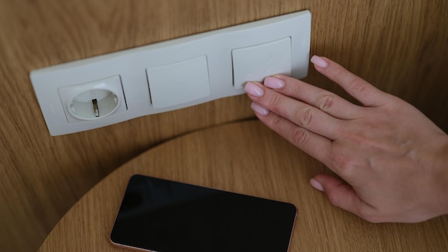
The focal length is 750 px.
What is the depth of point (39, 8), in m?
0.540
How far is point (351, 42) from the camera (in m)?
0.641
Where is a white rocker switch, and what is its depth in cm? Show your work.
Position in the image: (178, 82)
Edge pixels: (149, 91), (207, 73)
Apparent span = sqrt((207 - 149)^2 + (91 - 73)^2) = 61 px
True span: about 4.9 cm
Depth = focal length * true span / apparent span = 750 * 4.9 / 61 = 60.2 cm
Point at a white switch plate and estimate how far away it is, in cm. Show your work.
Position in the image: (176, 71)
Edge pixels: (41, 103), (309, 39)
Apparent span = sqrt((309 - 41)^2 + (103 - 39)^2) = 276 px
True span: about 22.1 cm
Depth = focal length * true span / apparent span = 750 * 22.1 / 276 = 60.1 cm
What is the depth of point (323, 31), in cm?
62.4
